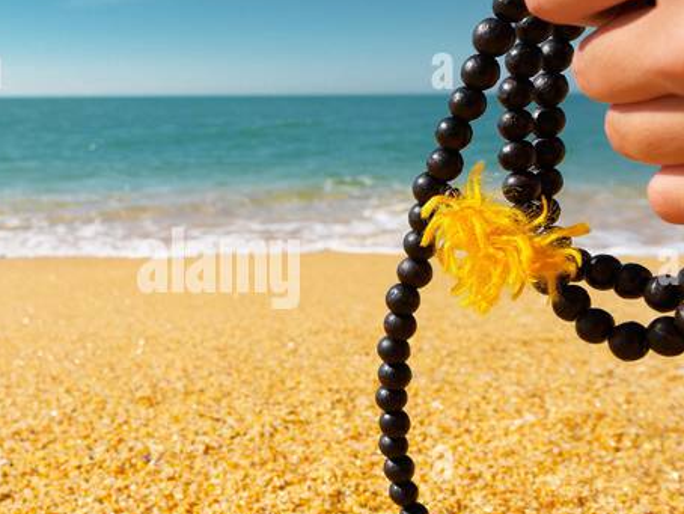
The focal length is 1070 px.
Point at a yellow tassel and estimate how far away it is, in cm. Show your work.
Position in the image: (494, 246)
Edges: (422, 216), (576, 273)
Size in pixels = sqrt((576 - 422)^2 + (273 - 216)^2) = 164 px
Real size ≈ 3.8 cm
Distance from the camera = focal length * real size / size in pixels = 1070 * 3.8 / 164 = 24.8 cm
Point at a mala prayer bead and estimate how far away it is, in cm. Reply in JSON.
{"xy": [570, 291], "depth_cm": 25.2}
